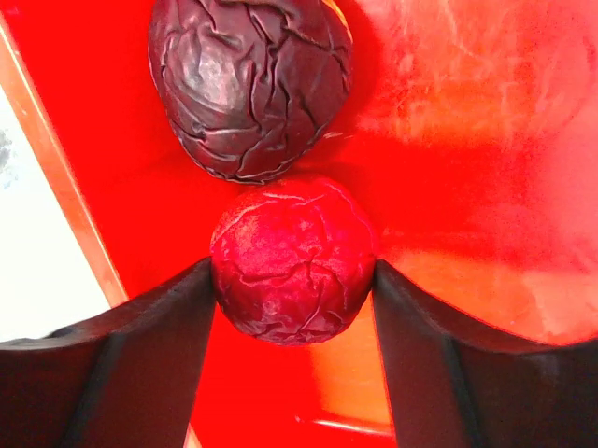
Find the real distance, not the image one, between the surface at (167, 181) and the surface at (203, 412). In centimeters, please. My estimate is 11 centimeters.
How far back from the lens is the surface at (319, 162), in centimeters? It's roughly 16 centimeters from the lens.
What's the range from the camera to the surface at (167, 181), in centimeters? 15 centimeters from the camera.
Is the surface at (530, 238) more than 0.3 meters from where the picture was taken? no
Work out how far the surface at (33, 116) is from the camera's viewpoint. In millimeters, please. The surface at (33, 116) sits about 106 millimeters away.
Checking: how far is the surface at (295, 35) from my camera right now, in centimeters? Somewhere near 10 centimeters.
